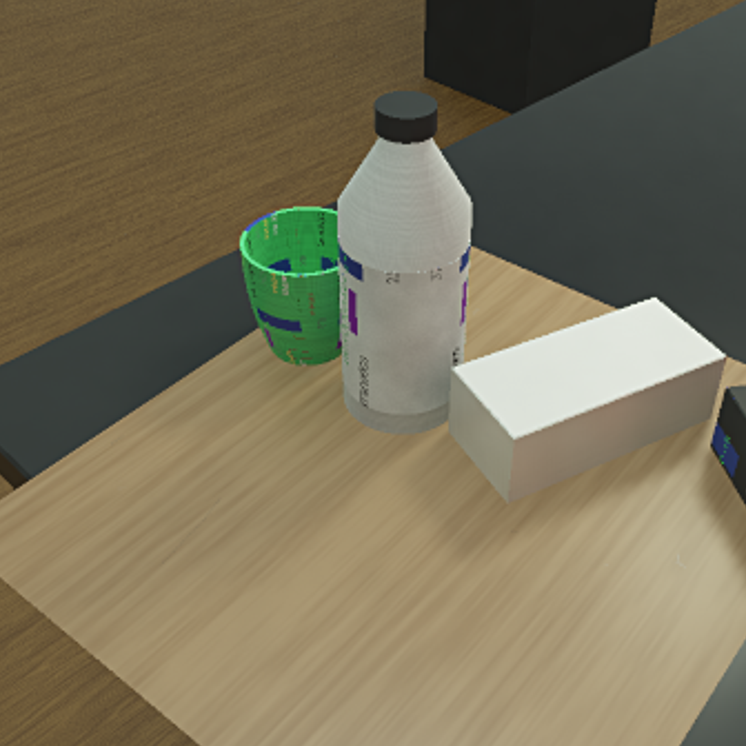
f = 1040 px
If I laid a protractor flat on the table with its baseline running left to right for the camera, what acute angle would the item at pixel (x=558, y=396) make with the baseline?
27 degrees.
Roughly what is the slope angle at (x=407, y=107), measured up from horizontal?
1 degree.
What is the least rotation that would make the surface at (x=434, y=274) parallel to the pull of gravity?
0 degrees.
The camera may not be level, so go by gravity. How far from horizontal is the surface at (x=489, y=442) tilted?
90 degrees.
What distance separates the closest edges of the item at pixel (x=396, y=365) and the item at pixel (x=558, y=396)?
0.7 cm.
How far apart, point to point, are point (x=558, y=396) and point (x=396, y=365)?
8.6 cm.
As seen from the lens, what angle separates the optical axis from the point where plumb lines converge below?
50 degrees.
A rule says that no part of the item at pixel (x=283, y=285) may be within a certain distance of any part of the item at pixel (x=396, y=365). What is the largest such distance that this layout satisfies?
0.5 cm.
